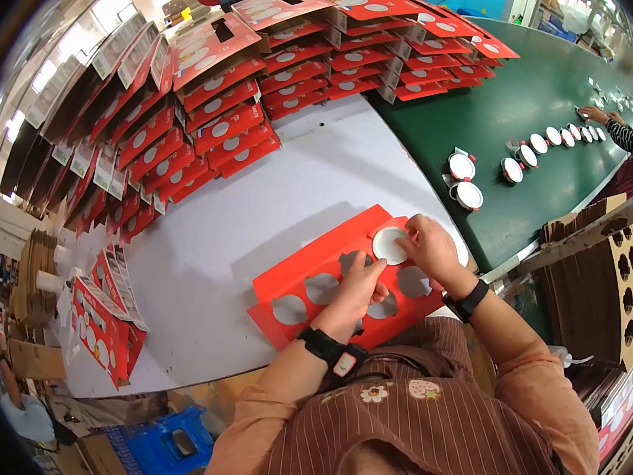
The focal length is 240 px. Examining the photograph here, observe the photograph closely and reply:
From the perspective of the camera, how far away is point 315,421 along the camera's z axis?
20.6 cm

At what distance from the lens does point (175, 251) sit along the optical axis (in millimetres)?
651

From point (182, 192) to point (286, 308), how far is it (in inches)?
18.57

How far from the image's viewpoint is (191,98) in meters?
0.395

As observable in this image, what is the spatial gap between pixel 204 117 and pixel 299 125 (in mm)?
315

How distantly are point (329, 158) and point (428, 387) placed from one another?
1.865 feet

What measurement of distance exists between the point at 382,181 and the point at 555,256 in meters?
0.449

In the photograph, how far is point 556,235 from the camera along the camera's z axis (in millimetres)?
386

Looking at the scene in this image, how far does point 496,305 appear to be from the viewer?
291 mm

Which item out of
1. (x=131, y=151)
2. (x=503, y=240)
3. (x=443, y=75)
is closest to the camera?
(x=131, y=151)

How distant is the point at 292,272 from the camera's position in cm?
46.0

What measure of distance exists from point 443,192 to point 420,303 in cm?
28.6

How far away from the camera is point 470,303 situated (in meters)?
0.315

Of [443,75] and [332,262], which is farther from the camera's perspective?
[443,75]

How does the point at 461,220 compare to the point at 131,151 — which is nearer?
the point at 131,151

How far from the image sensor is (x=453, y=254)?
14.33 inches

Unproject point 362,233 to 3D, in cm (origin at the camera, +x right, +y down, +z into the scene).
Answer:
(8.9, -0.8, 46.9)

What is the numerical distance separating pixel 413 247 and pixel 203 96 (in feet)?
1.633

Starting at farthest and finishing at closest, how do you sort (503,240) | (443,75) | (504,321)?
1. (443,75)
2. (503,240)
3. (504,321)

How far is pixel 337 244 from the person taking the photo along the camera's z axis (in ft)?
1.540

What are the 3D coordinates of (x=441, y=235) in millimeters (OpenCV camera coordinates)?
(212, -5, 376)

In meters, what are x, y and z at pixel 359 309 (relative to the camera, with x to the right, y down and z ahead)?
(0.067, 0.114, 0.369)

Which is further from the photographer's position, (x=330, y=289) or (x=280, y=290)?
(x=330, y=289)
